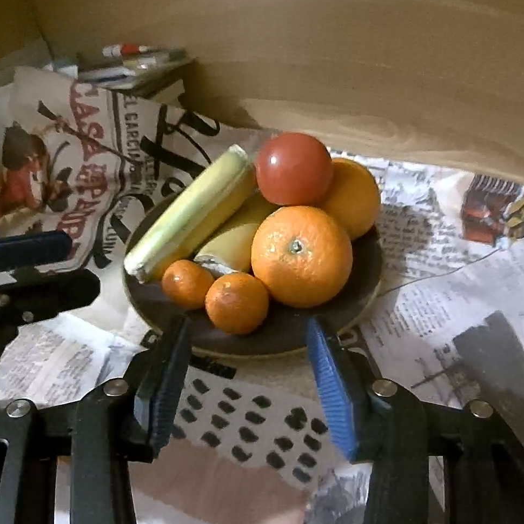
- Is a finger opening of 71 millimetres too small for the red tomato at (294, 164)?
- No.
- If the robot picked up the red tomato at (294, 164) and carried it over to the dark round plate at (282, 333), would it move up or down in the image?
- Down.
